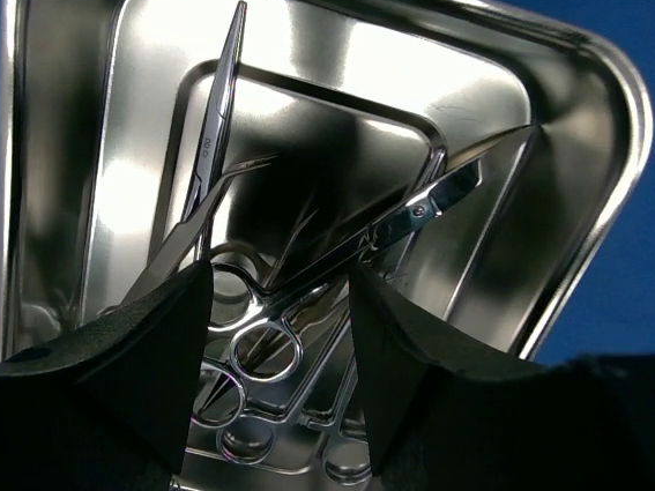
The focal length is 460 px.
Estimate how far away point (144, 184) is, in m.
0.16
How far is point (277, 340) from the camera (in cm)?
17.1
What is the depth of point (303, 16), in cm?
14.1
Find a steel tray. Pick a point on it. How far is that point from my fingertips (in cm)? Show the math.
Where the fingertips would meet: pixel (281, 271), depth: about 14.9 cm
Steel tray: pixel (377, 66), depth: about 14.6 cm
Ahead = object depth - fingertip depth = 14.6 - 14.9 = -0.3 cm
Right of the fingertips: about 3.1 cm
Down from the fingertips: about -6.6 cm
Straight-line distance = sqrt(ahead^2 + right^2 + down^2) = sqrt((-0.3)^2 + 3.1^2 + (-6.6)^2) = 7.3 cm
